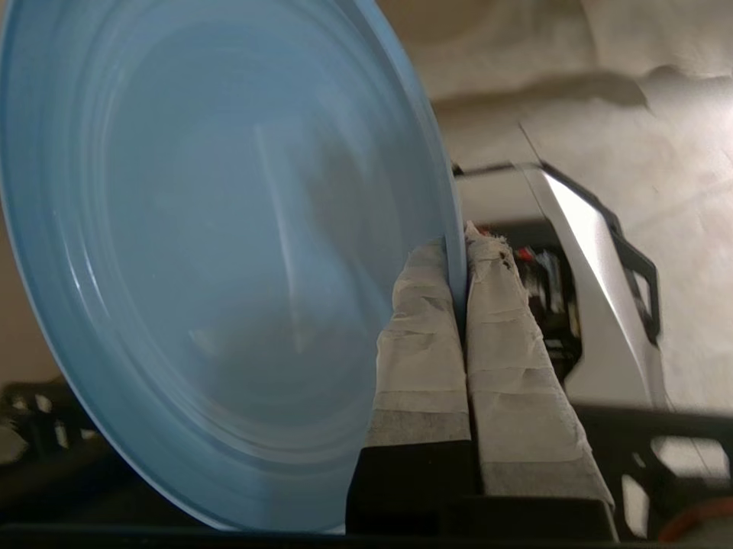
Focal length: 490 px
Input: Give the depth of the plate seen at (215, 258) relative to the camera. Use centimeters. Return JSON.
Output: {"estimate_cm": 19.7}
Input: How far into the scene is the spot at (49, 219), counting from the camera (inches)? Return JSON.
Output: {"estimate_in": 7.9}
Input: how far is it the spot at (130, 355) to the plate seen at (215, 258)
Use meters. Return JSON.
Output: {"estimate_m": 0.056}
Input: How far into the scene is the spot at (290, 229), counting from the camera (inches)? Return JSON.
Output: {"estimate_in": 7.1}
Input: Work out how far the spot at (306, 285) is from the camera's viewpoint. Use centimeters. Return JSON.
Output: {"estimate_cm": 18.2}
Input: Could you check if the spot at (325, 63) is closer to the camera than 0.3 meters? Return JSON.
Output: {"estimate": true}
